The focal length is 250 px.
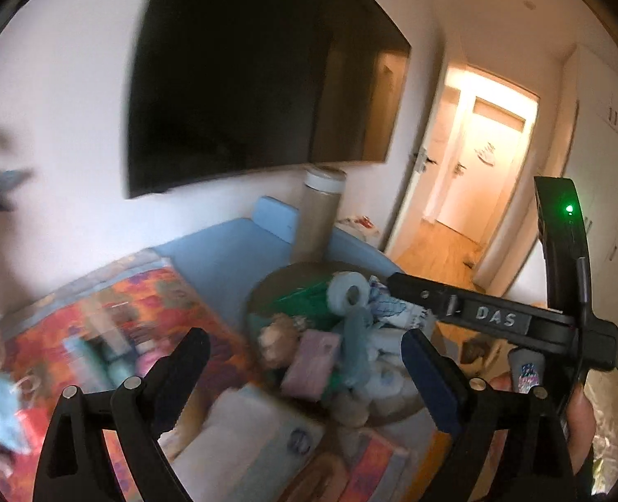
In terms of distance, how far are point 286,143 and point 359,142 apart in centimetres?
34.4

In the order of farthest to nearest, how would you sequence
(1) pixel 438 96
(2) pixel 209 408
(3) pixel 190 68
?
(1) pixel 438 96 → (3) pixel 190 68 → (2) pixel 209 408

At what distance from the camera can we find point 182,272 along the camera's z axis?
1.355ft

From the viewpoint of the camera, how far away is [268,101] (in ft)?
1.300

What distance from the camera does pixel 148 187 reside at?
0.994 ft

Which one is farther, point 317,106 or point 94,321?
point 317,106

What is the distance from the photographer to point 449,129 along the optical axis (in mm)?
1796

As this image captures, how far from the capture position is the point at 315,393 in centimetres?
21.8

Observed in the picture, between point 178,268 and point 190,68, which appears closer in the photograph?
point 190,68

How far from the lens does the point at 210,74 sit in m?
0.283

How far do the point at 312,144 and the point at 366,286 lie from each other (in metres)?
0.365

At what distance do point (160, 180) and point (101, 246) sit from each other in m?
0.190

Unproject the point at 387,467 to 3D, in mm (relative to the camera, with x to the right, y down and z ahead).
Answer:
(90, 240, 195)

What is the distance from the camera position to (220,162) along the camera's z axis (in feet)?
1.273

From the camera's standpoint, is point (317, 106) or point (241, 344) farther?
point (317, 106)

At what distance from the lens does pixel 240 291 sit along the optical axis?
41.2cm

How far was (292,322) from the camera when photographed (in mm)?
280

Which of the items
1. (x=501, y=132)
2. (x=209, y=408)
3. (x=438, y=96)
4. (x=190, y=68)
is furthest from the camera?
(x=501, y=132)

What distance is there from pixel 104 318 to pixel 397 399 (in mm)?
408

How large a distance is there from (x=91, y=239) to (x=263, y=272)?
0.339 m

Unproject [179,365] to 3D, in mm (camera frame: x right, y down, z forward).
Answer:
(-48, 42, 78)

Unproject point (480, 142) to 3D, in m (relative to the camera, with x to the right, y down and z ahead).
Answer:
(2.494, -1.602, 2.811)

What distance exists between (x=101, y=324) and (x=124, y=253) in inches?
7.05
